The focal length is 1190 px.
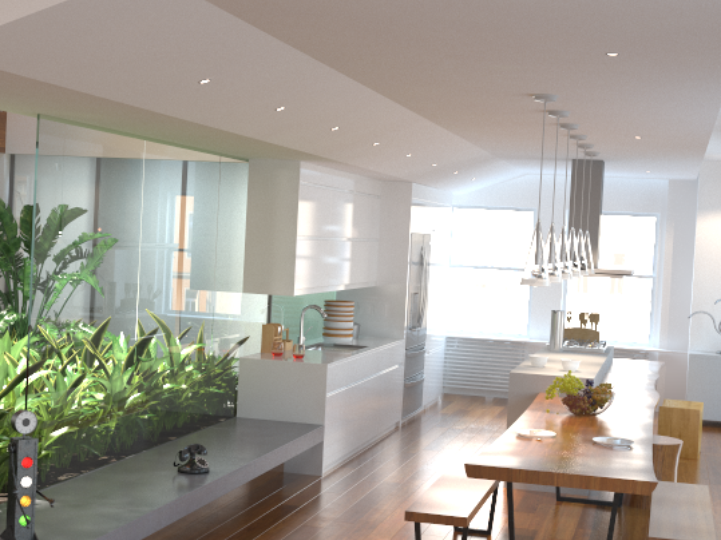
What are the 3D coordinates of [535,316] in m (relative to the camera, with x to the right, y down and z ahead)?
(1.96, 0.52, 13.24)

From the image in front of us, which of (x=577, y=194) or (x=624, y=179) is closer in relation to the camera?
(x=577, y=194)

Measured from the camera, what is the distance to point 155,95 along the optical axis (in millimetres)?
5163

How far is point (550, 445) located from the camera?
6.17 m

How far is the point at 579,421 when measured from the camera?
7.07m

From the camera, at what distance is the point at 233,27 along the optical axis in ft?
14.7

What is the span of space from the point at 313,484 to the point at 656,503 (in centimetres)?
271

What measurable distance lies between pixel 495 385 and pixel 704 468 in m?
3.91

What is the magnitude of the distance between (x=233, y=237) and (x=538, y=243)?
300cm

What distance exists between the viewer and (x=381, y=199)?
11.0 metres

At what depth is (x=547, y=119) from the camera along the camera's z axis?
23.9ft

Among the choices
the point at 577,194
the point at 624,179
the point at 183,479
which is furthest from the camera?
the point at 624,179

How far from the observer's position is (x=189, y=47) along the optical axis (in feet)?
15.0

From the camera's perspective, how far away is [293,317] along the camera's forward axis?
32.6 feet

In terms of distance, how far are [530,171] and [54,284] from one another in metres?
7.49

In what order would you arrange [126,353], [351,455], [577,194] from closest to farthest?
[126,353], [351,455], [577,194]

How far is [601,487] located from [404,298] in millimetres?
5647

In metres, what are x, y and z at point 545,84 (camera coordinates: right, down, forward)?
(0.89, -0.90, 5.72)

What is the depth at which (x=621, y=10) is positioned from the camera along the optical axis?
151 inches

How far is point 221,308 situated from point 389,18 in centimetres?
444

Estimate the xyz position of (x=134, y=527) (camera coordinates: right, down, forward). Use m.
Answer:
(-1.05, 1.20, 5.56)

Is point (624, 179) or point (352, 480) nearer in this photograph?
point (352, 480)

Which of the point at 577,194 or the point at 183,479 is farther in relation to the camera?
the point at 577,194
